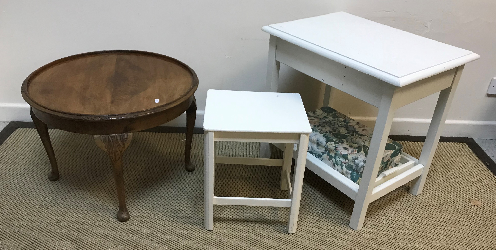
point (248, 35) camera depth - 199.6 cm
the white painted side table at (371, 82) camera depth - 141.4 cm
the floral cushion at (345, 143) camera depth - 172.9 cm
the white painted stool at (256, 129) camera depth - 143.1 cm
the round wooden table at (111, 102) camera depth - 148.9 cm
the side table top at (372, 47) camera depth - 150.6 cm
